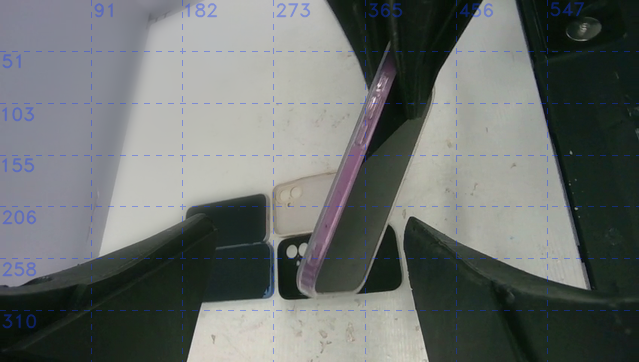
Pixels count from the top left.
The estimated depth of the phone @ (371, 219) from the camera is 19 cm.
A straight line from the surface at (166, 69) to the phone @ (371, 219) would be 64 cm long.
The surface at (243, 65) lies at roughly 57 cm from the camera.
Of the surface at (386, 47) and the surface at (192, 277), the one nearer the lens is the surface at (192, 277).
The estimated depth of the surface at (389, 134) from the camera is 17 cm.
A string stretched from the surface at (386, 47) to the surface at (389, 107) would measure 3 cm.
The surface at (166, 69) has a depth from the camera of 67 cm.
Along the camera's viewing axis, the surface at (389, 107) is 17 cm out.
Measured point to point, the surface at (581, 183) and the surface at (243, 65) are 51 cm apart.
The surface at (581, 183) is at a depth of 31 cm.
